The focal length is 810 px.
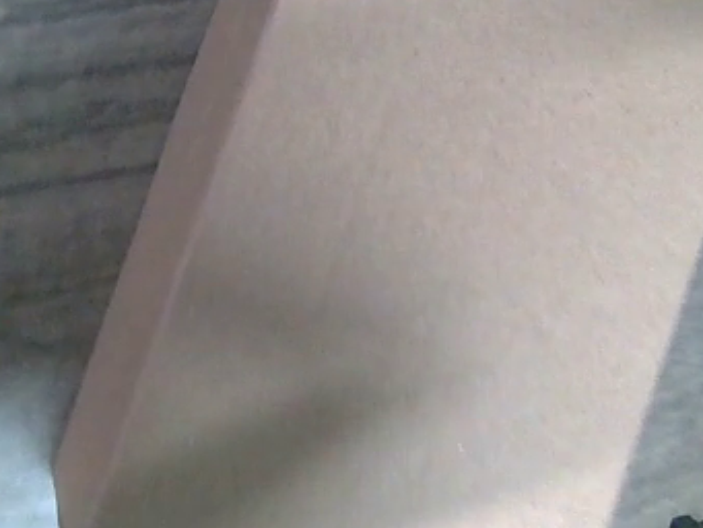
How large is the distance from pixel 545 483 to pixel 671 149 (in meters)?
0.063

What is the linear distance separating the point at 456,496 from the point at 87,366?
0.249 feet

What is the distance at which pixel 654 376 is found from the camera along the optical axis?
0.149 metres

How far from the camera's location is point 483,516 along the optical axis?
0.448 feet

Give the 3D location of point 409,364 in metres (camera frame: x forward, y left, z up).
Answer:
(0.129, -0.009, -0.016)

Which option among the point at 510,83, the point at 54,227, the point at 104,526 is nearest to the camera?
the point at 104,526

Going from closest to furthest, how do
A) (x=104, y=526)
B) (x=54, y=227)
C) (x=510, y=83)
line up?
1. (x=104, y=526)
2. (x=510, y=83)
3. (x=54, y=227)

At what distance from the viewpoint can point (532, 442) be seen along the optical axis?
140 millimetres

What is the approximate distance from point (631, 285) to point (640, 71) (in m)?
0.037

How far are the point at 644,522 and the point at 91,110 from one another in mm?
173

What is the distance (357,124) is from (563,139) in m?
0.037

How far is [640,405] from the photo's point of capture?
14.8cm

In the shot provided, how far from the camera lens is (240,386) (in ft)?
0.389

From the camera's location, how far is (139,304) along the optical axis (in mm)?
132

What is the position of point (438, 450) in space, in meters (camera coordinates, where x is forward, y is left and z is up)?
(0.132, -0.014, -0.030)

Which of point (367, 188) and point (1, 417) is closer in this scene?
point (367, 188)

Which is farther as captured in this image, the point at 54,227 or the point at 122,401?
the point at 54,227

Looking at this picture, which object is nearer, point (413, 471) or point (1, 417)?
point (413, 471)

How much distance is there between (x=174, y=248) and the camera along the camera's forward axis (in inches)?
4.78

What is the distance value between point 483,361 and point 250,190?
0.048 m

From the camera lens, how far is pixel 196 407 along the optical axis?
11.6 centimetres

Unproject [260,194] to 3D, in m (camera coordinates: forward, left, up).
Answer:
(0.118, 0.013, 0.010)

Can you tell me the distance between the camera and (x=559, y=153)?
0.139m
